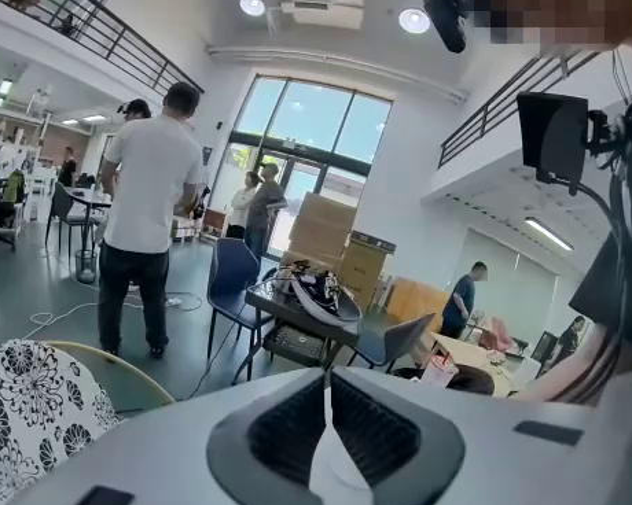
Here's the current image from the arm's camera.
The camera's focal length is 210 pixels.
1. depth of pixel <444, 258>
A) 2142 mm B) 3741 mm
B
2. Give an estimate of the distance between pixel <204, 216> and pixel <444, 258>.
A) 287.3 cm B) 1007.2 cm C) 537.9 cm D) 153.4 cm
C
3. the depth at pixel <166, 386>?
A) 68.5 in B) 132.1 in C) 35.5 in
C
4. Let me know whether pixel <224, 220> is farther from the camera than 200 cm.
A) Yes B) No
A
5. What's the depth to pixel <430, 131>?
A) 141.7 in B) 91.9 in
A
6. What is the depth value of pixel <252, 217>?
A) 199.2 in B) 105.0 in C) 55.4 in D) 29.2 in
B
